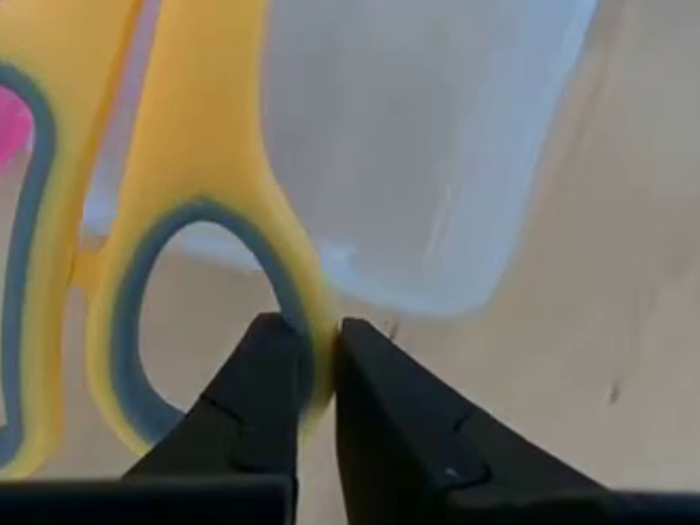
(1) Straight-line distance, the point at (203, 28) to the point at (579, 109)?
A) 39 millimeters
B) 111 millimeters
C) 186 millimeters
D) 66 millimeters
Solution: C)
(2) For the point at (337, 137) and the point at (126, 251), whose distance to the camera is larger?
A) the point at (337, 137)
B) the point at (126, 251)
Solution: A)
(3) Distance from camera: which is greater, the point at (579, 109) or the point at (203, 28)?
A) the point at (203, 28)
B) the point at (579, 109)
Solution: B)
(4) how far away is the point at (592, 215) from the camera in this shot
A) 249 millimeters
B) 840 millimeters
C) 457 millimeters
D) 135 millimeters
Solution: A)
